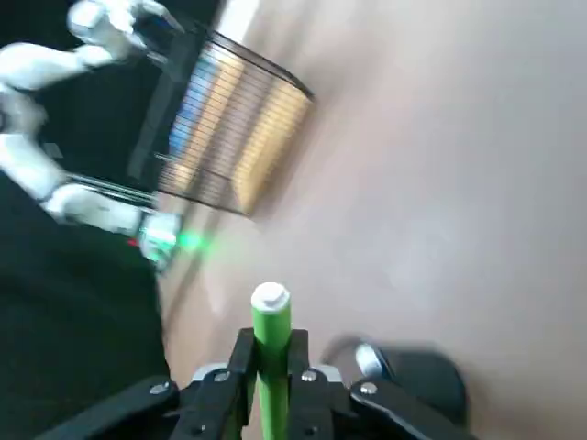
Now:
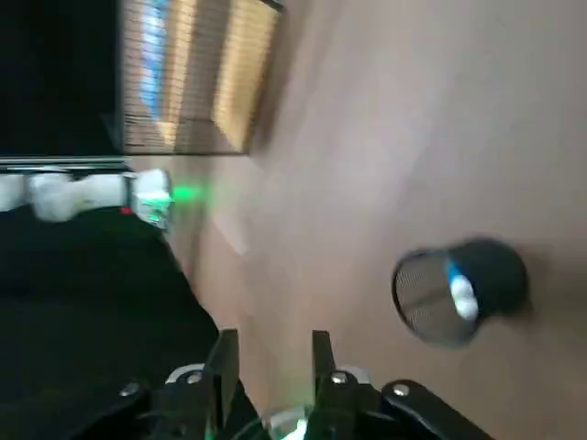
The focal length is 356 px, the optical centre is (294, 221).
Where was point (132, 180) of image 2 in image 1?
[148, 215]
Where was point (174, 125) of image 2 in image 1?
[190, 170]
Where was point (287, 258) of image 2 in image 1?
hidden
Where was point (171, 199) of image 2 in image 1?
[175, 242]
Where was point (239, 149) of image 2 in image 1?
[245, 210]
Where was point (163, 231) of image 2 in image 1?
[158, 272]
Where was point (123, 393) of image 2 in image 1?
on the gripper
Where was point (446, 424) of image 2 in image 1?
on the gripper
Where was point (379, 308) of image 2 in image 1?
hidden
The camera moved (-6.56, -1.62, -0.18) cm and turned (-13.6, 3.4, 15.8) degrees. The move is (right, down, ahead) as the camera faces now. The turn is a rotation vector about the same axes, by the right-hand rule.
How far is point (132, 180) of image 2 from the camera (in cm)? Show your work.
In image 1: (148, 215)
Lens distortion: small
With the camera's turn undone = (148, 215) rotated by (13.6, -3.4, -15.8) degrees = (112, 174)
Shift in x = 112 − 132 = -20 px
Pixels from centre = 112 − 294 = -182 px
Depth = (focal length × move right − pixels from centre × move ahead) / shift = (356 × (-6.56) − (-182) × (-0.18)) / (-20) = (-2335.36 − 32.76) / (-20) = -2368.12 / (-20) = 118.4 cm
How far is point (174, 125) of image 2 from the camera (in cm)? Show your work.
In image 1: (190, 170)
Lens distortion: small
With the camera's turn undone = (190, 170) rotated by (13.6, -3.4, -15.8) degrees = (137, 115)
Shift in x = 137 − 174 = -37 px
Pixels from centre = 137 − 294 = -157 px
Depth = (focal length × move right − pixels from centre × move ahead) / shift = (356 × (-6.56) − (-157) × (-0.18)) / (-37) = (-2335.36 − 28.26) / (-37) = -2363.62 / (-37) = 63.9 cm
